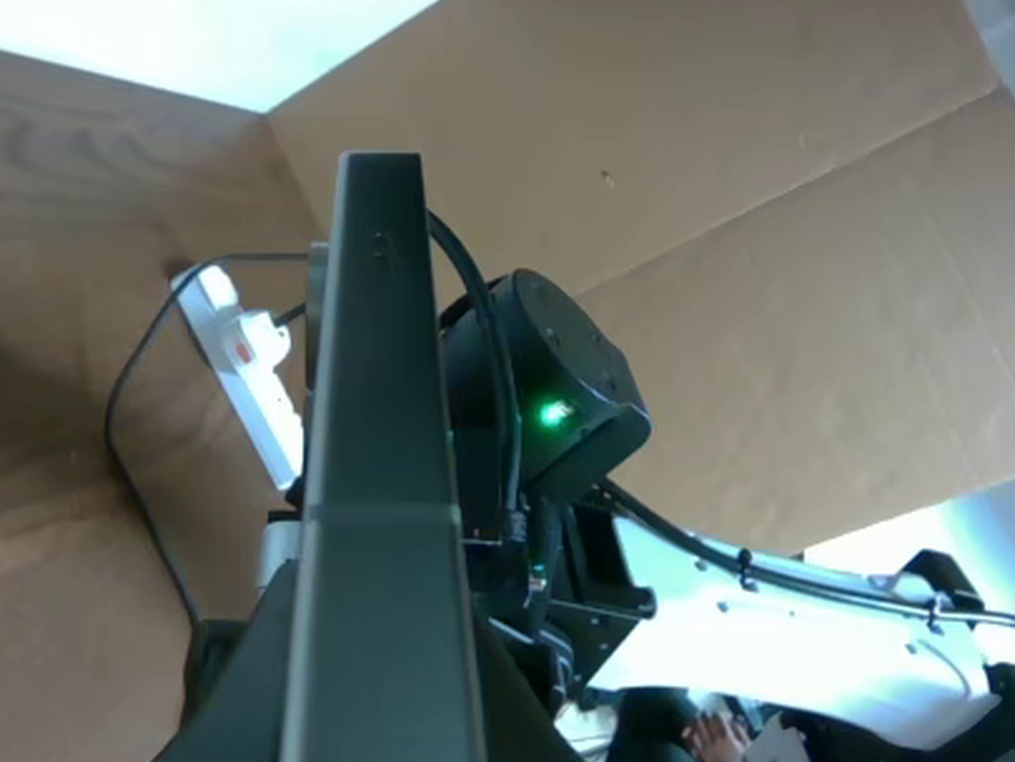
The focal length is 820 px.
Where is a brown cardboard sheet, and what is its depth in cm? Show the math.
Pixel: (880, 344)
Opposite edges: (776, 201), (925, 505)
Apparent size = √((925 - 776)² + (505 - 201)²) = 339 px
Actual size ≈ 39.0 cm
Depth = focal length · actual size / apparent size = 820 · 39.0 / 339 = 94.3 cm
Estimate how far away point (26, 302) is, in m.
0.53
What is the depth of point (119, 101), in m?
0.77
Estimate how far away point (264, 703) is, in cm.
6.6
